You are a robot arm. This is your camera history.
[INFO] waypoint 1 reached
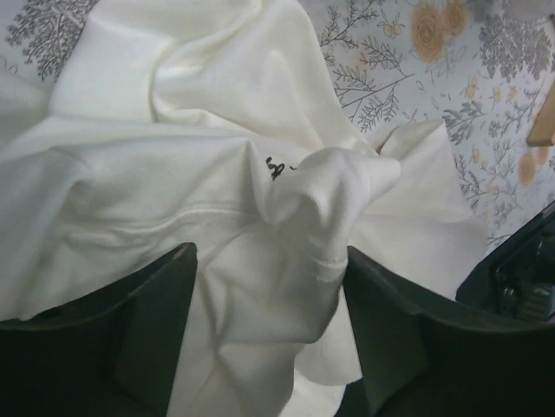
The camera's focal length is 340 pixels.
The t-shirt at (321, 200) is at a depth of 11.4 cm.
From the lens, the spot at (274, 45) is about 17.7 cm away.
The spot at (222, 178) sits 13.7 cm from the camera.
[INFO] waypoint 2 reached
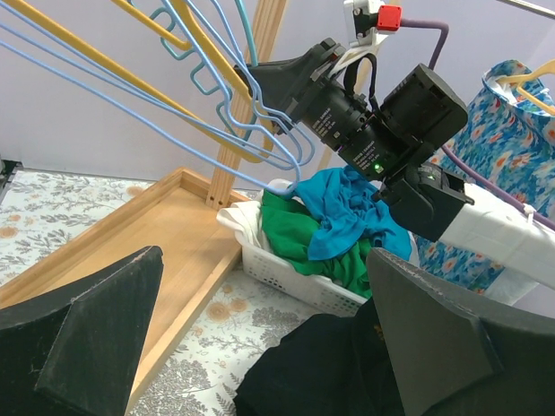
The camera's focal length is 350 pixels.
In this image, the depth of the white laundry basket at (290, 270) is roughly 60.2 cm.
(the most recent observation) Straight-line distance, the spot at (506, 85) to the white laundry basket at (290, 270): 52.7 cm.
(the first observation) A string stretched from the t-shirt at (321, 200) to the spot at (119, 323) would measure 7.0 cm.
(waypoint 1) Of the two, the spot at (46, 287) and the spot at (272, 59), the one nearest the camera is the spot at (46, 287).
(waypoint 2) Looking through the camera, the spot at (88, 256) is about 59.7 cm away.
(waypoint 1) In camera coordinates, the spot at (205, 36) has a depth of 16.6 cm.
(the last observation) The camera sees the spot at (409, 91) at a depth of 33.3 cm.
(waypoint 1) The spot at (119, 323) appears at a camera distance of 7.6 cm.
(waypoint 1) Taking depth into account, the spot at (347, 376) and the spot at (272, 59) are 16.7 cm apart.
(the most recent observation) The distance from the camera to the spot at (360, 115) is 36.2 cm.
